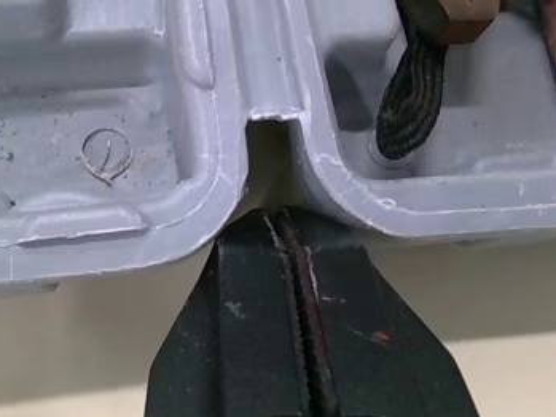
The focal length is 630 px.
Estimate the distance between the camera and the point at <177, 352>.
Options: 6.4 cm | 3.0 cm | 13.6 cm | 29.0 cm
6.4 cm
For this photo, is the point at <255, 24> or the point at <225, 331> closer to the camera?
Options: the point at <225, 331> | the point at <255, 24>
the point at <225, 331>
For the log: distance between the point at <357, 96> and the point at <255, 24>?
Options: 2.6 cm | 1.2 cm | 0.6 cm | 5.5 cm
2.6 cm
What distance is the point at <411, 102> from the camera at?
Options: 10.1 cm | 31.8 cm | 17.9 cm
10.1 cm
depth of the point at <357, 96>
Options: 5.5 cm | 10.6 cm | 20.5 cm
10.6 cm
